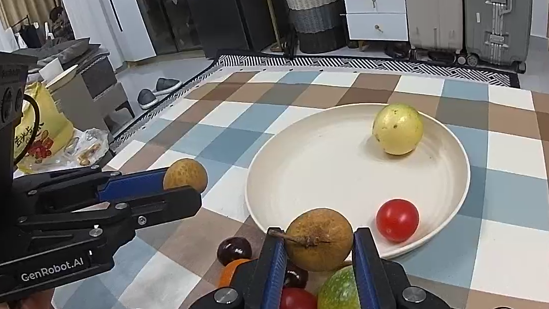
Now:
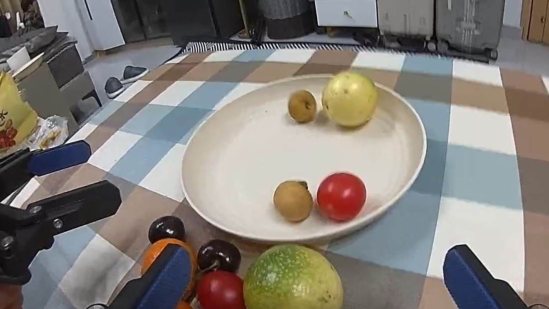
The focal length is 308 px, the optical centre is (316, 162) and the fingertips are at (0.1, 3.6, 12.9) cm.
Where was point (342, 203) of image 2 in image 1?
[399, 227]
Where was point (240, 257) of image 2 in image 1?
[308, 276]
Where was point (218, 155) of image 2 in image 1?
[278, 178]
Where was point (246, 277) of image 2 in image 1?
[321, 293]
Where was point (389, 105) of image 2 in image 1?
[433, 133]
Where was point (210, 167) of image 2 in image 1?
[272, 189]
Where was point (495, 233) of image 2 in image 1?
[528, 251]
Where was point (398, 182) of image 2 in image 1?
[445, 206]
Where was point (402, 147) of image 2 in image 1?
[448, 175]
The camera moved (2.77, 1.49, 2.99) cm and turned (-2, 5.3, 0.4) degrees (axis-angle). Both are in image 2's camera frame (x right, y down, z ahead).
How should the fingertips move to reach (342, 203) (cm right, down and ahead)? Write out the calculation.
Match in image 1: (399, 227)
Lens distortion: too large to triangulate
Estimated depth ≈ 22.3 cm
Right of the camera = (x - centre x) × depth / focal length = (342 - 316) × 22.3 / 308 = 1.9 cm
Down from the camera = (y - centre y) × depth / focal length = (203 - 162) × 22.3 / 308 = 3.0 cm
Offset = (right, down, depth) - fingertips = (1.9, 3.0, 22.3) - (0.1, 3.6, 12.9) = (1.8, -0.6, 9.4) cm
Between the fingers? no
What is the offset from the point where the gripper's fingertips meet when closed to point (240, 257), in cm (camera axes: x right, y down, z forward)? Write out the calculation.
Match in image 1: (308, 276)
Lens distortion: too large to triangulate
Estimated depth ≈ 21.9 cm
Right of the camera ≈ -5.7 cm
Down from the camera ≈ 7.2 cm
Offset = (right, down, depth) - fingertips = (-5.7, 7.2, 21.9) - (0.1, 3.6, 12.9) = (-5.8, 3.6, 9.0) cm
Between the fingers? no
